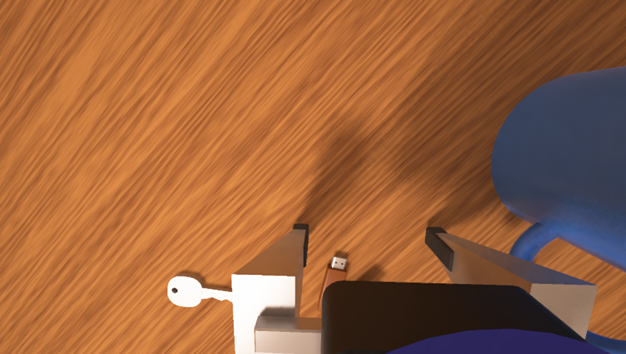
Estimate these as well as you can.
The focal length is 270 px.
What lateral and vertical jog brings the TCP onto the line toward the key in centimeters? Roughly is fine. Answer: Move 10 cm to the left and 4 cm down to align with the key.
What's the depth of the key in this frame in centimeters? Roughly is fine. Answer: Approximately 17 cm.
If I want the fingers aimed exactly at the spot at pixel 445,277, how do I shift them without going forward in centimeters? Roughly is fine. Answer: Shift it 5 cm to the right and 3 cm down.
